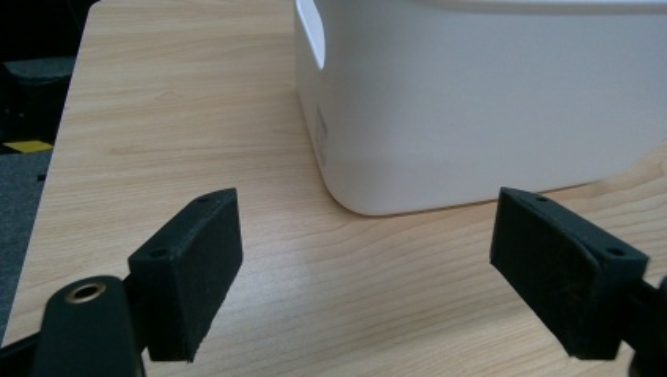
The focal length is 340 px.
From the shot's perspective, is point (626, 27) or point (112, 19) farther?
point (112, 19)

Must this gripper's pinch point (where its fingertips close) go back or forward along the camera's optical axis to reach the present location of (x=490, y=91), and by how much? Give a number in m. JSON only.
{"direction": "forward", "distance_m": 0.032}

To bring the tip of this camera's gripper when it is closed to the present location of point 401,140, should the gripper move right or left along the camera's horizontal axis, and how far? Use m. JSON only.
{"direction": "right", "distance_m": 0.023}

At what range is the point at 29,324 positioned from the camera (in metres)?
0.171

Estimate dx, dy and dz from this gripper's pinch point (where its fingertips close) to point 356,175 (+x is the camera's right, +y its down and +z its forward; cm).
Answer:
(0.3, -1.5, 7.9)

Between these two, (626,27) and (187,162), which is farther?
(187,162)

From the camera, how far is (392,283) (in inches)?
8.09

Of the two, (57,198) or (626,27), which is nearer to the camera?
(626,27)

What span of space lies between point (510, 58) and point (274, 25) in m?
0.303

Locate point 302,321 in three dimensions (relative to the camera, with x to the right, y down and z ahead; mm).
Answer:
(-17, 73, 187)

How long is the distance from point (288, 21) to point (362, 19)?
29.5 centimetres

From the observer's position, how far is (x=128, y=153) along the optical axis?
0.799ft

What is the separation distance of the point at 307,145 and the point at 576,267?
21.7cm

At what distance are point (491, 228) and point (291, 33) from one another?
0.280 metres

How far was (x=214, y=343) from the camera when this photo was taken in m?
0.175

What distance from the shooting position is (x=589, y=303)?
0.065 meters

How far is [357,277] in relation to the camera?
0.206 meters

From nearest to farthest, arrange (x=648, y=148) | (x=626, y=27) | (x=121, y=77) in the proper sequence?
(x=626, y=27) < (x=648, y=148) < (x=121, y=77)

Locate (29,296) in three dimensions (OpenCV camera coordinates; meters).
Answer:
(-0.160, 0.057, 0.179)

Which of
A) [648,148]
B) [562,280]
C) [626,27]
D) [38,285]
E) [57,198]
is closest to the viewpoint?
[562,280]

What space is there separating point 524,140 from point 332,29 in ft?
0.388

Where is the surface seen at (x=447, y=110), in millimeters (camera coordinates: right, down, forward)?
(51, -35, 152)

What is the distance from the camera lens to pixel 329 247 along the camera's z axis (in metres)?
0.216

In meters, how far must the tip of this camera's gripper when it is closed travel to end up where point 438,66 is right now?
0.065

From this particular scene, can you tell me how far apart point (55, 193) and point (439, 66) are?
0.788ft

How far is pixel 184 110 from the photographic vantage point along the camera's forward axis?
0.276 m

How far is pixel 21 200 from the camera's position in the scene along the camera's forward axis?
3.124 ft
